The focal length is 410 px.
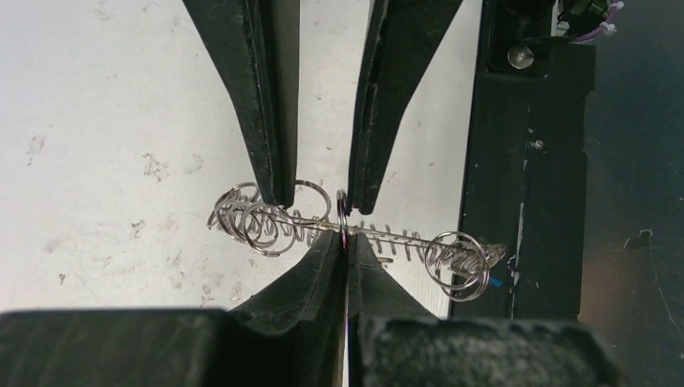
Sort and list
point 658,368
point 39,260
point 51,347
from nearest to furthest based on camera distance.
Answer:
point 51,347
point 658,368
point 39,260

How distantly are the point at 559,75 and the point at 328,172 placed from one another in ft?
0.97

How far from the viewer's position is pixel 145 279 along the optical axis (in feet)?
1.50

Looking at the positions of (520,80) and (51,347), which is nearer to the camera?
(51,347)

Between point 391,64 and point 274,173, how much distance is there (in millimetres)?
45

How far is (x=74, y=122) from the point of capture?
0.50m

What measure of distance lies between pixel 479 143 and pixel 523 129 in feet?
0.17

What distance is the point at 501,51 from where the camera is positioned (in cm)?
47.5

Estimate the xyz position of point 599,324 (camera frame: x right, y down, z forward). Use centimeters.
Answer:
(27.1, 13.8, 41.9)

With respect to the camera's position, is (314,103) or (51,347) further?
(314,103)

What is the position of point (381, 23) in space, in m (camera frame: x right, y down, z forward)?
(0.008, -0.036, 0.087)

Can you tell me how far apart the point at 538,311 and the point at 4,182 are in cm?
61.2

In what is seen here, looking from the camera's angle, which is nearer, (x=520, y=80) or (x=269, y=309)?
(x=269, y=309)

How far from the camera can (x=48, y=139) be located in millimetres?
494

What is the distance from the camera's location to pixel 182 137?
485 millimetres

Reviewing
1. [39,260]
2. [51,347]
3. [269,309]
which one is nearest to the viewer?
[51,347]

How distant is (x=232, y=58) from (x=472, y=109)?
0.42 meters

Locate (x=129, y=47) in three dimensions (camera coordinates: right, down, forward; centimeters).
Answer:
(-25.8, -17.8, 51.1)

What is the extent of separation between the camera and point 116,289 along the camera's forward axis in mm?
456

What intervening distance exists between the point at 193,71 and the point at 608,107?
0.49 m

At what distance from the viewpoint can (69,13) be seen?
525 millimetres

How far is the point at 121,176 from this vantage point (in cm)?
48.1

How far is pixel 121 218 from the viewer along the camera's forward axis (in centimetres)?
47.1
